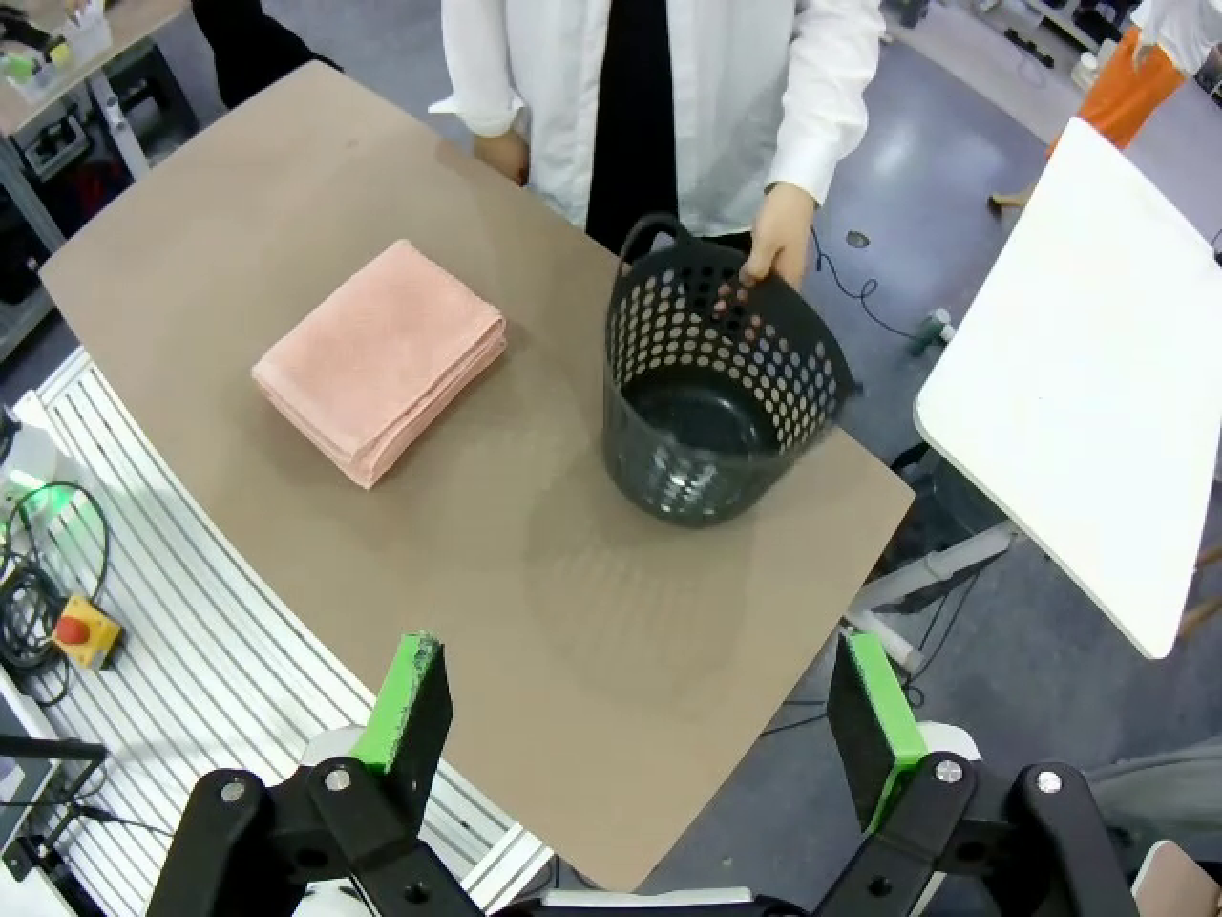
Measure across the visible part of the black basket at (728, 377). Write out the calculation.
Real size ≈ 25.8 cm
Edge pixels: (625, 492), (760, 283)
Apparent size = √((760 − 625)² + (492 − 283)²) = 249 px
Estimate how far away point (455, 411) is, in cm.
78.2
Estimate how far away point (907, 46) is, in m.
2.721
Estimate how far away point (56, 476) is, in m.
0.799
